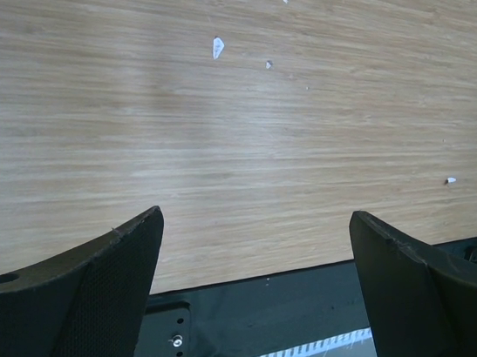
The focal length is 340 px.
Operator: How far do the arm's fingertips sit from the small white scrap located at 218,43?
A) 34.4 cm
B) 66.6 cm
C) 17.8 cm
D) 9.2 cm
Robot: C) 17.8 cm
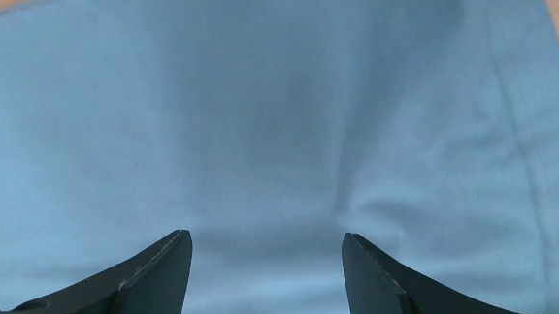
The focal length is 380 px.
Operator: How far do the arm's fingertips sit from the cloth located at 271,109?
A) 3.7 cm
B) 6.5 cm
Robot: B) 6.5 cm
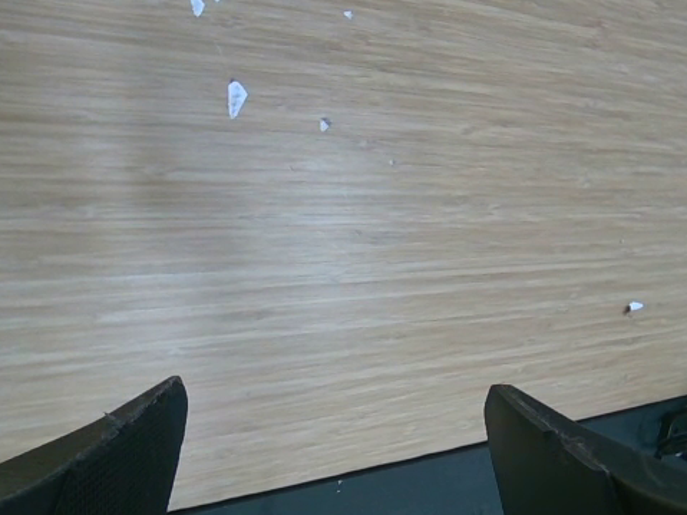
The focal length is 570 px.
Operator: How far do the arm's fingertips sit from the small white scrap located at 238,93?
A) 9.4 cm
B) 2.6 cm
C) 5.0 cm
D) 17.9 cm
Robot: D) 17.9 cm
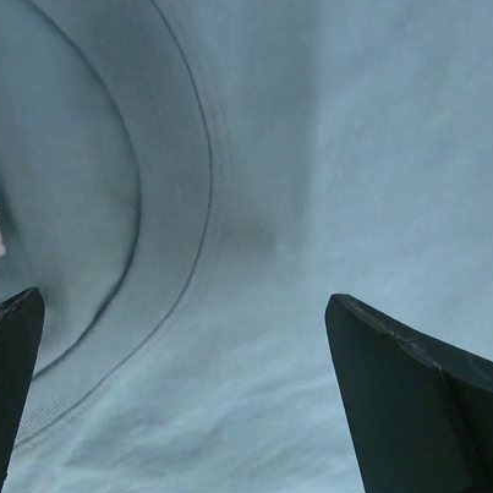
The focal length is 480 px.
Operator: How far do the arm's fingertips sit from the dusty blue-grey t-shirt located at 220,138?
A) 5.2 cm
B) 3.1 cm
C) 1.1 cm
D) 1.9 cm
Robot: A) 5.2 cm
